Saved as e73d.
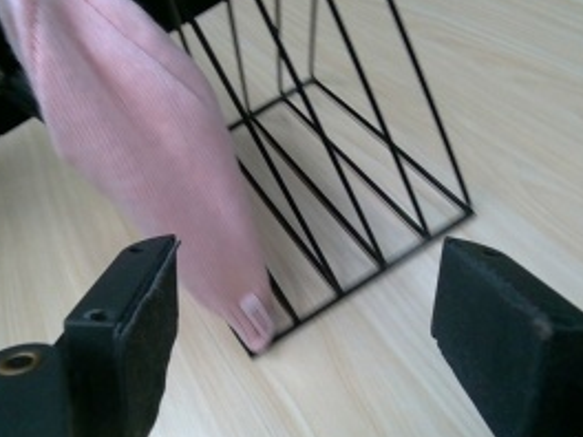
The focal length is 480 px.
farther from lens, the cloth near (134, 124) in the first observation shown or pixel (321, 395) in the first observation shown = pixel (321, 395) in the first observation shown
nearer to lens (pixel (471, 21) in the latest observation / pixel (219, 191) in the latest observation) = pixel (219, 191) in the latest observation
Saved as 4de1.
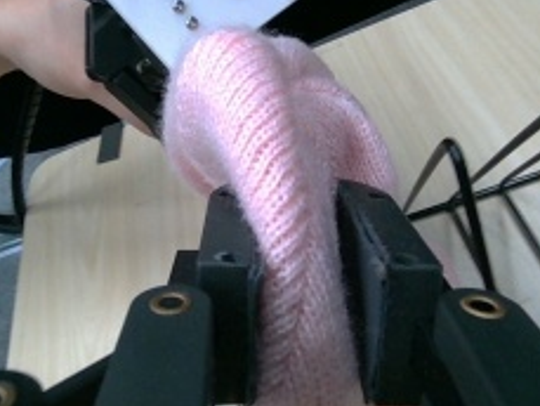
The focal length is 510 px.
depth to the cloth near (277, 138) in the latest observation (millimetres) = 90
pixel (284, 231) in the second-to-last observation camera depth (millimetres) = 329
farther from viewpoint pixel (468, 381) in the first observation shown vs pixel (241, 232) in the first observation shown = pixel (241, 232) in the first observation shown
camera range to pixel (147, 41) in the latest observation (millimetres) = 173
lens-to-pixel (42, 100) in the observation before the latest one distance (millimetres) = 173
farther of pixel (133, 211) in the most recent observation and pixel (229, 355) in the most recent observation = pixel (133, 211) in the most recent observation
